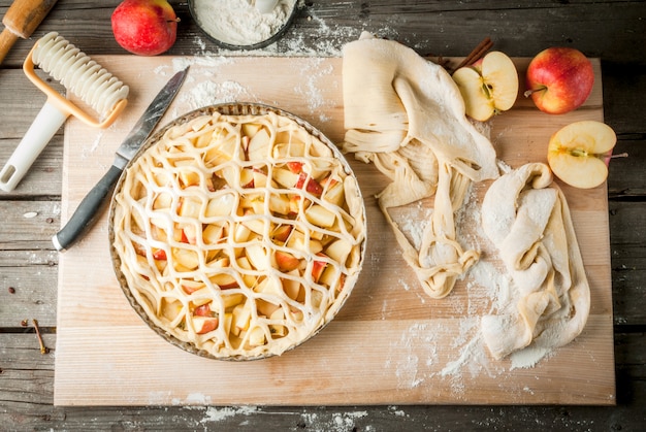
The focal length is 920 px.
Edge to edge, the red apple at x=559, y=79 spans 0.072 meters.
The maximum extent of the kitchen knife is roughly 0.234 meters.
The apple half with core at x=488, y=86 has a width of 0.070 meters.
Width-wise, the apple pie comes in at 0.259 meters.
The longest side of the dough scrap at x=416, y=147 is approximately 0.281 meters.
